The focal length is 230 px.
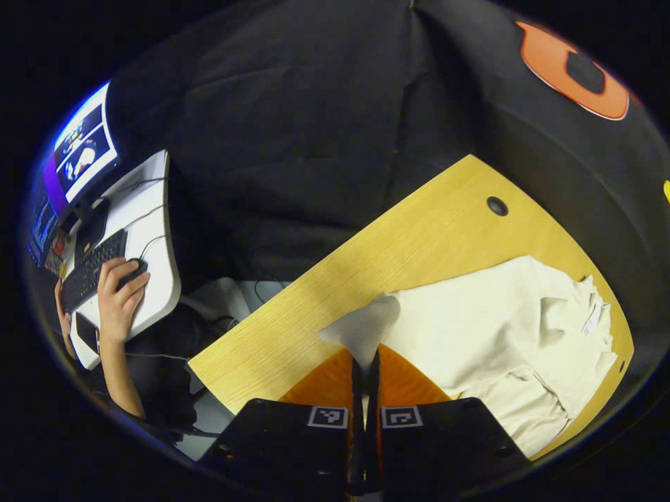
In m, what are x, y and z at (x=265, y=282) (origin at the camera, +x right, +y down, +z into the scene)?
(-0.415, 0.203, 1.267)

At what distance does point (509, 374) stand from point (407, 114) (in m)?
0.760

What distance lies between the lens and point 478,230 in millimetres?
359

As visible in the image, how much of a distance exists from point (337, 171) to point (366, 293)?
0.551 meters

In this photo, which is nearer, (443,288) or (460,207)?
(443,288)

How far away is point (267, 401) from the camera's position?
6.7 cm

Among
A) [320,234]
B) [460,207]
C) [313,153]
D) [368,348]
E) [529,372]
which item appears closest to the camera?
[368,348]

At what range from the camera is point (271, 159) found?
629 mm

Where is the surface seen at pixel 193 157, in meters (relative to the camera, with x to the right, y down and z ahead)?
(-0.454, -0.323, 0.535)

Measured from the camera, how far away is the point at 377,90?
17.41 inches

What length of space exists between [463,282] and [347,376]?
0.900 feet

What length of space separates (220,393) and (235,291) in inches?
42.49

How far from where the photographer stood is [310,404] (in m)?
0.075

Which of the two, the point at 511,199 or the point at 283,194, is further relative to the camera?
the point at 283,194

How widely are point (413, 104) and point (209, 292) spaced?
1.400 m

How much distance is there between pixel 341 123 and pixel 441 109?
287 mm

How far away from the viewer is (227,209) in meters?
0.785

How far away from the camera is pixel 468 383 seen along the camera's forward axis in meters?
0.207

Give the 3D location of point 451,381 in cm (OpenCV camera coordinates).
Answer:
(14.5, 19.6, 21.6)

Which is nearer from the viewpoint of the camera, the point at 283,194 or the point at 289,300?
the point at 289,300

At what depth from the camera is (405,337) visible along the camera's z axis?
26.1 centimetres

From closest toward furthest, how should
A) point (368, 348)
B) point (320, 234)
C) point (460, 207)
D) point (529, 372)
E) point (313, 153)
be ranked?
point (368, 348) < point (529, 372) < point (460, 207) < point (313, 153) < point (320, 234)

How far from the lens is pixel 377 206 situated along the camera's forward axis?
91.6cm
